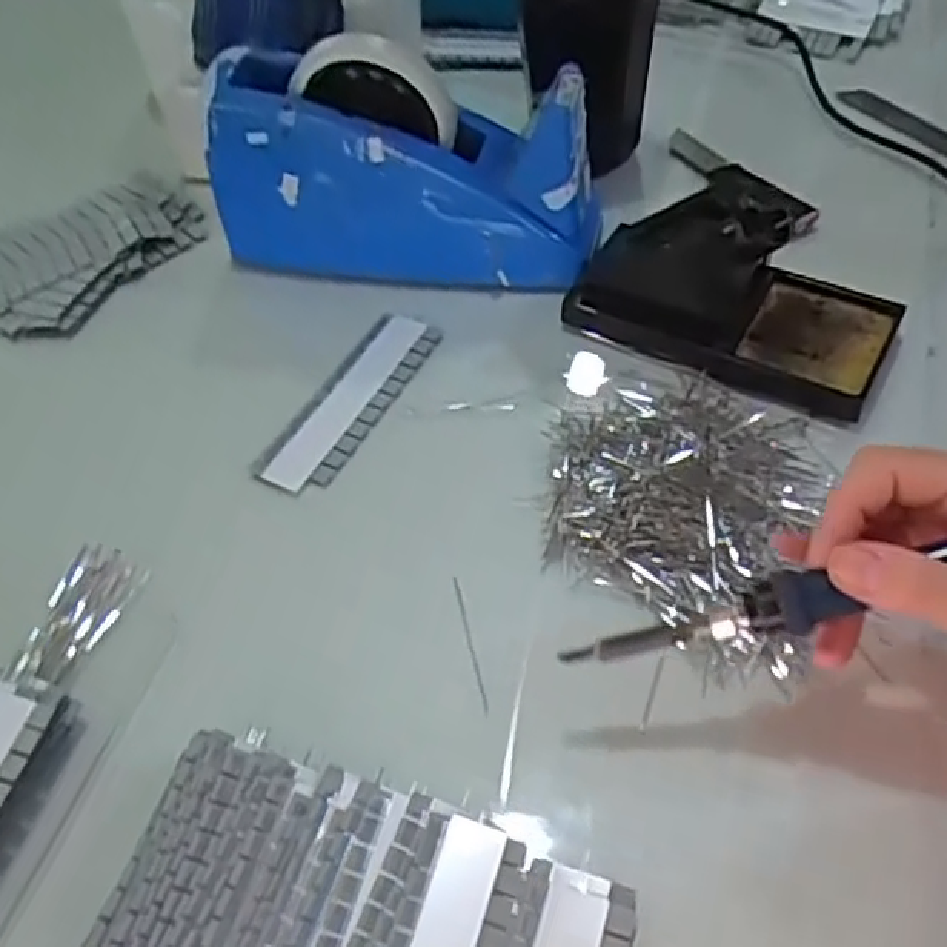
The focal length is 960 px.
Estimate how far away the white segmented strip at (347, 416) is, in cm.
49.4
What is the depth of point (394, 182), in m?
0.49
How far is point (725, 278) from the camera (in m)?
0.44
